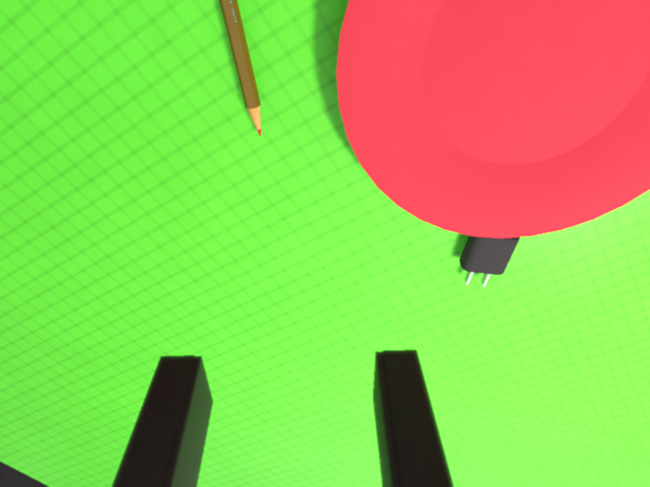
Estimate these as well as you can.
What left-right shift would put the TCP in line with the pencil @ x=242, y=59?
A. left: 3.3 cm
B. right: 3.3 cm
A
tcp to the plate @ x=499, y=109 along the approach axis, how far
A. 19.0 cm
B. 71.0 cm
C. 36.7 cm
A
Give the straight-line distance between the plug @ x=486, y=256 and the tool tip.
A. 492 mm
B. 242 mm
B
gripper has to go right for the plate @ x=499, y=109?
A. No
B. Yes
B
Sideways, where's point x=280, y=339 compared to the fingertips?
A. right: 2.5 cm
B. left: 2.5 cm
B
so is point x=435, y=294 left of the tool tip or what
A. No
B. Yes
A
